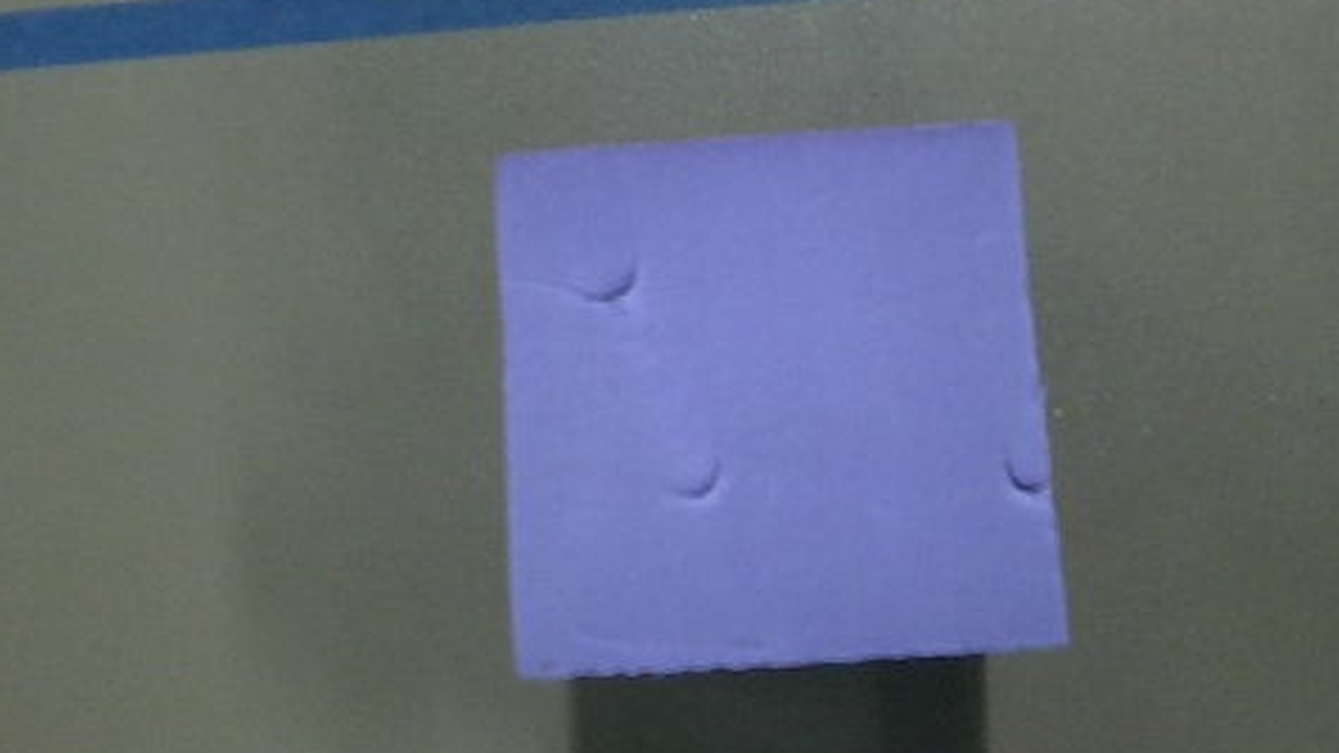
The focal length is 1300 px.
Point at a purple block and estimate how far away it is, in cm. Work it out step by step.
Position in the image: (779, 461)
Edges: (509, 417), (1041, 383)
Size in pixels = √((1041 - 509)² + (417 - 383)²) = 533 px
Real size ≈ 6.0 cm
Distance from the camera = focal length × real size / size in pixels = 1300 × 6.0 / 533 = 14.6 cm
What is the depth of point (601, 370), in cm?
14.7
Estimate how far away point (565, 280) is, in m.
0.149
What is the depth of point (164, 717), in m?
0.203
